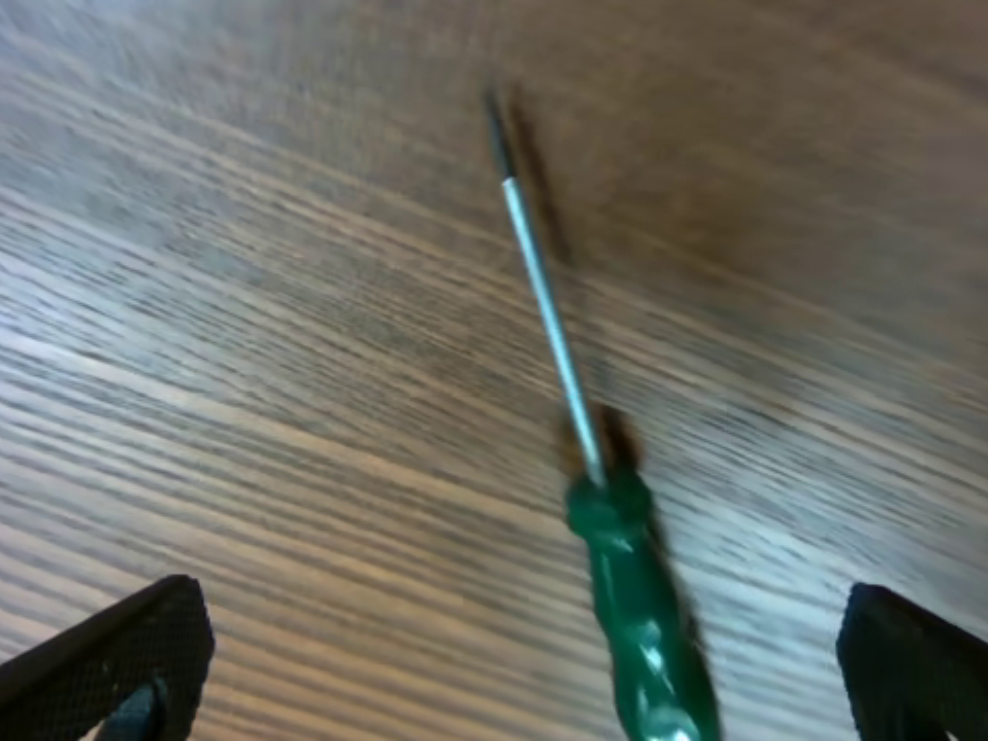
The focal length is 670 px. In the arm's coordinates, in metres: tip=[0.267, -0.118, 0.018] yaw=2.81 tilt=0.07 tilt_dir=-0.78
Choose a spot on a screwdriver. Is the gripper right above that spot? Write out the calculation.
Screwdriver: pixel (659, 669)
Spot straight below the gripper: (534, 487)
Offset right in the image: about 0.024 m
Offset up in the image: about -0.030 m
Image right, in the arm's axes = (cos(yaw), sin(yaw)) = (cos(2.81), sin(2.81)) = (-0.946, 0.326)
Image up, in the arm's axes = (-sin(yaw), cos(yaw)) = (-0.326, -0.946)
Move = offset right * image right + offset up * image up = 0.024 * (-0.946, 0.326) + (-0.030) * (-0.326, -0.946) = (-0.013, 0.036) m
Goal = tip + move = (0.267, -0.118) + (-0.013, 0.036) = (0.254, -0.082) m
Length of the move = sqrt((-0.013)^2 + 0.036^2) = 0.038 m
Lined up (within 0.02 m)? 0.038 >= 0.02, so no
